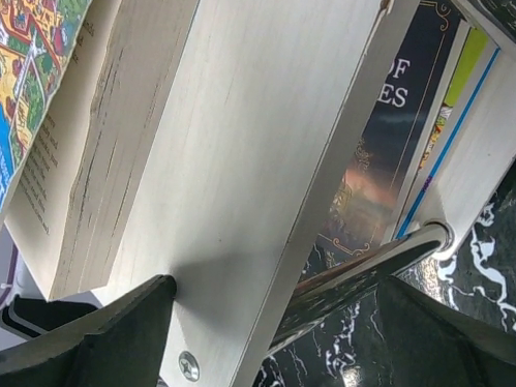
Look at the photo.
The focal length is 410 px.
Is the dark book @ (389, 154) beyond where the jaws end up after a 6.9 cm advance along their pointing direction? (yes/no)
Answer:
yes
sideways move needed to align with the dark book @ (389, 154), in cm? Just the number. Positive means right.
Answer:
+8.8
What distance along the pointing axis separates the jaws from the metal post @ (377, 263), in cm? Just the number.
Answer:
7.3
Please report the left/right offset of the metal post @ (377, 263) from the gripper. In cm, please. Just the number. Positive means right.
Answer:
+6.6
